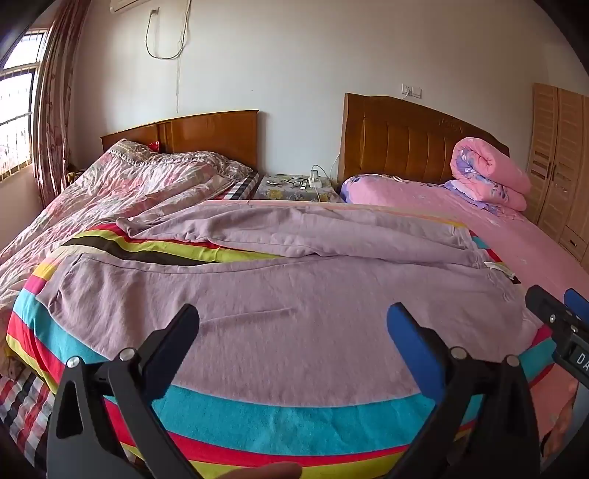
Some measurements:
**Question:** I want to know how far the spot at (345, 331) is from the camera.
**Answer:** 263 mm

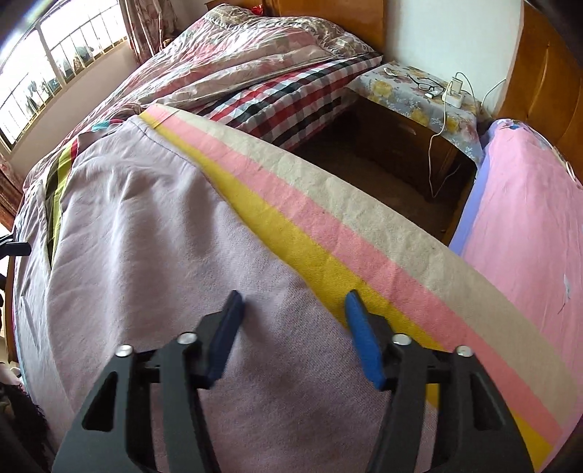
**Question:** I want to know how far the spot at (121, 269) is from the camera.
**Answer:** 127 mm

